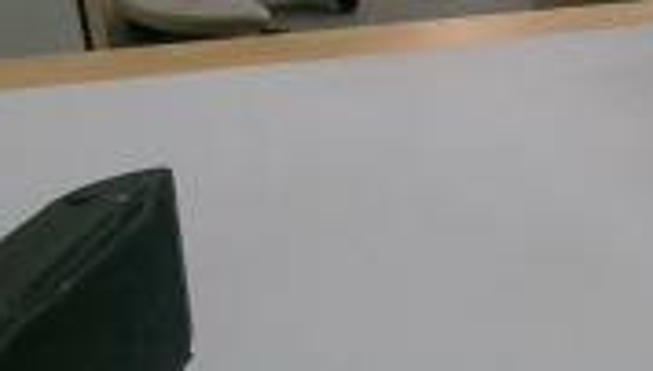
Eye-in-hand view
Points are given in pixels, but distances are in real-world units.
Euclidean distance point <544, 339> to point <5, 229>: 196mm
point <460, 273> distance from viewpoint: 274mm
distance point <460, 273> to point <291, 16>: 1939mm
